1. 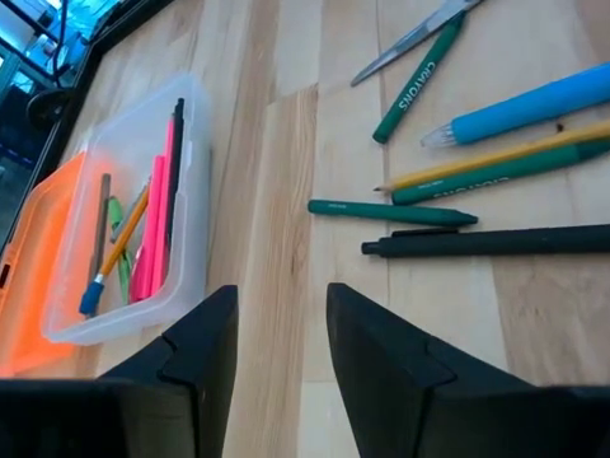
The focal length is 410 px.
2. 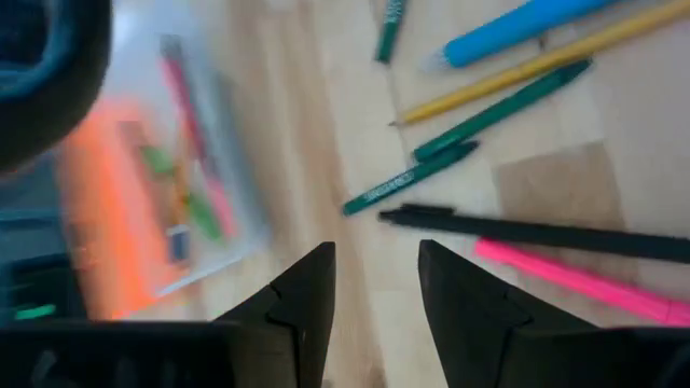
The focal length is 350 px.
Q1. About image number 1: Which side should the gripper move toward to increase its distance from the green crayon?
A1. Left.

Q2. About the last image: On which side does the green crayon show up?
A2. Right.

